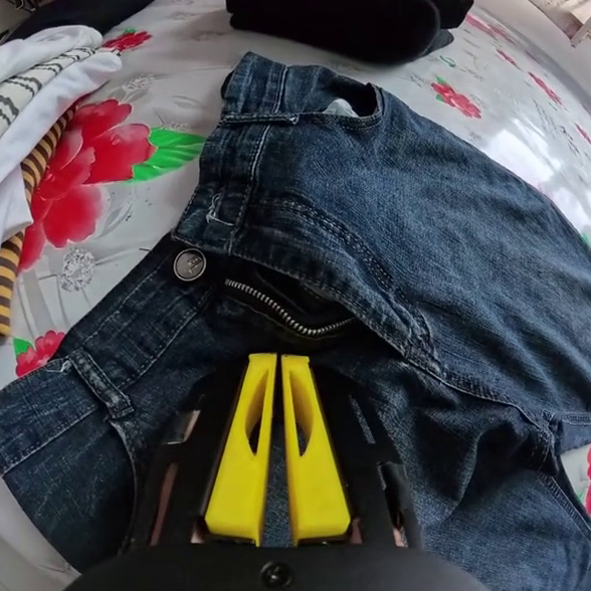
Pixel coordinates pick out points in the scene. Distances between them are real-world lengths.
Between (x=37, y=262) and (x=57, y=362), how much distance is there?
0.352ft

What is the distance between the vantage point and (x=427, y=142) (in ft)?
0.893

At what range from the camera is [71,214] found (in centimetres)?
21.0

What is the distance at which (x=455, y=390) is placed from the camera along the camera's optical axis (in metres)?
0.186

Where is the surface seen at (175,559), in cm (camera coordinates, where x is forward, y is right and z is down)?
(3.7, -2.5, 5.2)

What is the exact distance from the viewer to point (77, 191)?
0.715 feet

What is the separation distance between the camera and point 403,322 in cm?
17.9

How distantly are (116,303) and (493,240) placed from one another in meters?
0.358

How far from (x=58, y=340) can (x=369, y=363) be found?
0.238 m

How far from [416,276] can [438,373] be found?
73 millimetres

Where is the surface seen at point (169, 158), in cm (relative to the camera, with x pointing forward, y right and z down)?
(24.0, -11.5, -13.4)

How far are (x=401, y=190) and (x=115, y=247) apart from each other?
249mm

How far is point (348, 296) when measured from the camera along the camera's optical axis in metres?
0.160

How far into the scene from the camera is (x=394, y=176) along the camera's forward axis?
249 mm

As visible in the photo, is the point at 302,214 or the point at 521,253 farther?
the point at 521,253

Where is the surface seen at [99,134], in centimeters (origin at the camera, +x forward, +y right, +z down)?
(24.2, -20.6, -18.8)

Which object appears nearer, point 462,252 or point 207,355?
point 207,355

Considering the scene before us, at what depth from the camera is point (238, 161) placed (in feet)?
0.644

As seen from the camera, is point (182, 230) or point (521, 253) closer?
point (182, 230)

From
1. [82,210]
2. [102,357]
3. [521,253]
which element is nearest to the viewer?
[102,357]

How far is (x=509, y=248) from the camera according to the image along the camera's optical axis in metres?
0.269

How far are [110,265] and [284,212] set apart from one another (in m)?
0.147

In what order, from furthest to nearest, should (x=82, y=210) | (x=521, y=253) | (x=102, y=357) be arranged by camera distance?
(x=521, y=253) > (x=82, y=210) > (x=102, y=357)
